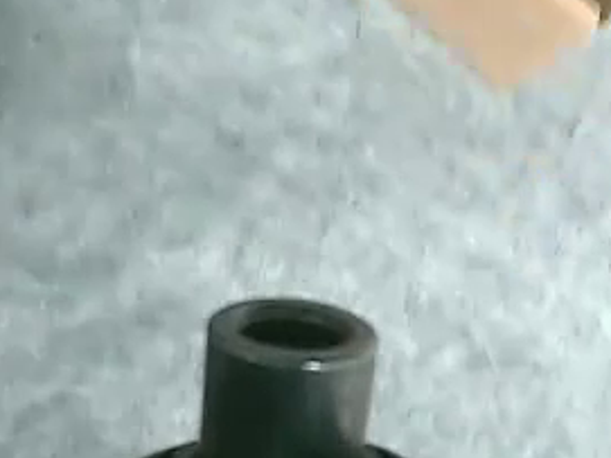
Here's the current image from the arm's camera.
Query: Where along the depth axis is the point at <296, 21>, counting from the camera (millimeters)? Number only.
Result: 303
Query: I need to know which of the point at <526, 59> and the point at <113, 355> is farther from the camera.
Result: point at <526, 59>
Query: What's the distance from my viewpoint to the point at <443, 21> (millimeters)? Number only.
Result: 312
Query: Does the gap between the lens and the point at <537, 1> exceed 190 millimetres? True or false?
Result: true
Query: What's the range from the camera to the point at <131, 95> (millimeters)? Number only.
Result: 279
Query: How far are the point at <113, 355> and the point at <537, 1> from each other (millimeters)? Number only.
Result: 149
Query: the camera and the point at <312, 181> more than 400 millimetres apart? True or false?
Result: false
